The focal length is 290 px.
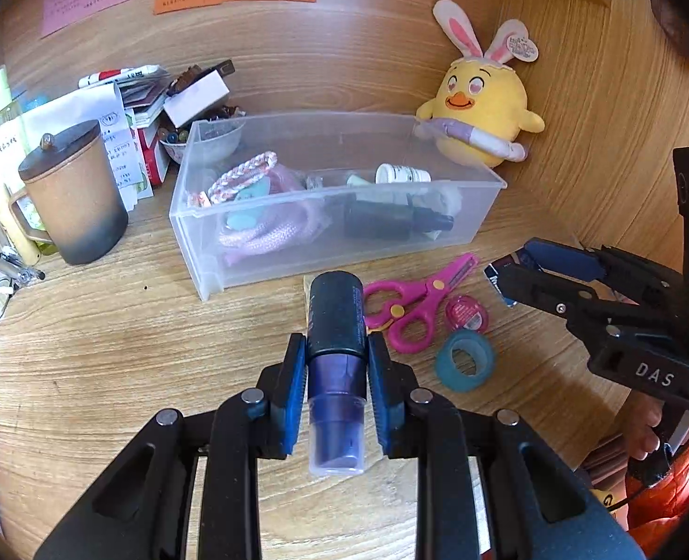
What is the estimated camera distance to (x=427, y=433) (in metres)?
0.06

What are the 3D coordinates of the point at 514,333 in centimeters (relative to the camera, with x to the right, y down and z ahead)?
(13.9, 4.4, 20.3)

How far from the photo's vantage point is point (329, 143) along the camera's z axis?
0.29 m

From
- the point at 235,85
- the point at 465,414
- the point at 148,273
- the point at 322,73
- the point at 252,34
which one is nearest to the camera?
the point at 465,414

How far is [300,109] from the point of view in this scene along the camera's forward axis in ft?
1.17

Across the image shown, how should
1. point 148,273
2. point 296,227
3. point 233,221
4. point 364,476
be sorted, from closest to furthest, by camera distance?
point 364,476 → point 233,221 → point 296,227 → point 148,273

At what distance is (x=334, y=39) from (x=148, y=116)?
0.855ft

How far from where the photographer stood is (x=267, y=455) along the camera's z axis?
0.07 meters

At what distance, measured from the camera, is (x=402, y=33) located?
302 millimetres

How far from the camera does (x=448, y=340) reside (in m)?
0.17

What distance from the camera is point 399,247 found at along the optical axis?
0.23 m

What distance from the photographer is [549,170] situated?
1.098 feet

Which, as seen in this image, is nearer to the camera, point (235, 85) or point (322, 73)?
point (235, 85)

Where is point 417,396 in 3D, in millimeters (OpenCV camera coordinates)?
(21, 34, 78)

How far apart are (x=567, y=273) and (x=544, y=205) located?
0.975ft

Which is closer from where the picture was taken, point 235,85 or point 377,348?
point 377,348

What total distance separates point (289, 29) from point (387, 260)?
12.74 inches

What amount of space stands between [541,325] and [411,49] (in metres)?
0.41

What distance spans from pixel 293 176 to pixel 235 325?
0.15 metres

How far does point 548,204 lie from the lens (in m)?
0.35

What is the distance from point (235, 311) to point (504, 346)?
0.20m

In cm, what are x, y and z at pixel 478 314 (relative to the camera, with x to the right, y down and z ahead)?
(10.0, 2.6, 19.7)

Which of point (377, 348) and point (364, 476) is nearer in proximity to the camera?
point (377, 348)
